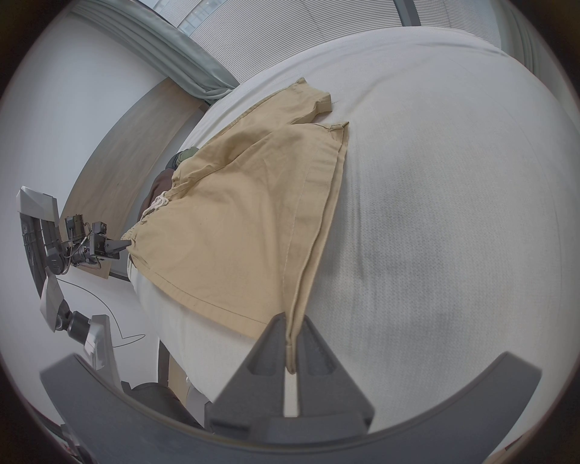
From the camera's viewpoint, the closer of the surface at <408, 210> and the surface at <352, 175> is the surface at <408, 210>.
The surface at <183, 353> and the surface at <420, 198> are 0.347 m apart.
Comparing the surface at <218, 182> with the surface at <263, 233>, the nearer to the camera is the surface at <263, 233>.
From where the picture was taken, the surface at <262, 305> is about 0.129 m away.
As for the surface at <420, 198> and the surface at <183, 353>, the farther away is the surface at <183, 353>.
